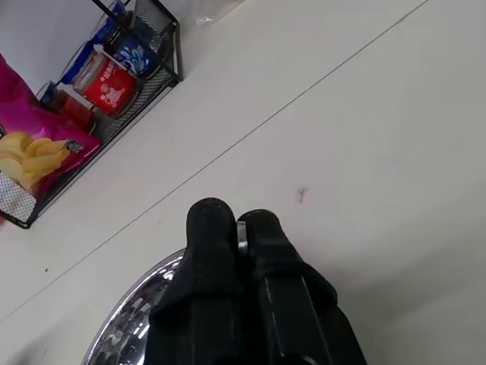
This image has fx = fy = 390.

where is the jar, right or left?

left

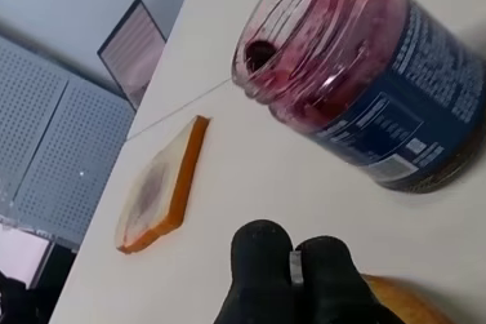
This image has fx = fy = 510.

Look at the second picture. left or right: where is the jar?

right

